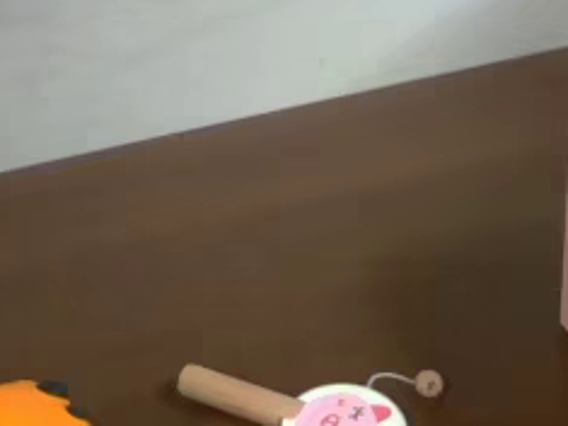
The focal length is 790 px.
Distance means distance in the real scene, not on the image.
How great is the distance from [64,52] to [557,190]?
0.355 m

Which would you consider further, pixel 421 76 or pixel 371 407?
pixel 421 76

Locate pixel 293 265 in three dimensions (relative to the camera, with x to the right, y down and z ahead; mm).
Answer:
(4, 29, 442)

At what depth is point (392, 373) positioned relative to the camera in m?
0.359

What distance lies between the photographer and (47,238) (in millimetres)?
507

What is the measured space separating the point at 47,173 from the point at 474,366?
1.218 feet

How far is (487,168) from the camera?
508mm

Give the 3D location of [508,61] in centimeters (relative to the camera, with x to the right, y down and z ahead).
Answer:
(17.8, -12.1, 65.0)

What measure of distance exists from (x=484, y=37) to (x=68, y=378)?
429 millimetres

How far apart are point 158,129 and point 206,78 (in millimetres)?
56

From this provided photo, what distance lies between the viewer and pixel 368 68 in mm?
632

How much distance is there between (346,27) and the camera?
613 millimetres

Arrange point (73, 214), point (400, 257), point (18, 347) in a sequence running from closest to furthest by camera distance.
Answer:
point (18, 347) < point (400, 257) < point (73, 214)

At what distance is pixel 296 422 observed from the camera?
323mm

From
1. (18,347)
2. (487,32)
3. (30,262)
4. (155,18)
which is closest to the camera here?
(18,347)

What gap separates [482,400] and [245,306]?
0.436 ft

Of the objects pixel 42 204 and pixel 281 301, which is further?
pixel 42 204

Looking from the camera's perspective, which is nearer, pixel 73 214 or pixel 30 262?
pixel 30 262

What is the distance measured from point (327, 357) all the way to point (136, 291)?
0.126 m

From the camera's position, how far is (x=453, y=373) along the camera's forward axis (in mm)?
354

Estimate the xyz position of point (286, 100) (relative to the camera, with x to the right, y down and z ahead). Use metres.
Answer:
(0.000, -0.089, 0.629)

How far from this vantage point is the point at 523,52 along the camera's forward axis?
0.651 metres

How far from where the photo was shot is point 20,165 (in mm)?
609
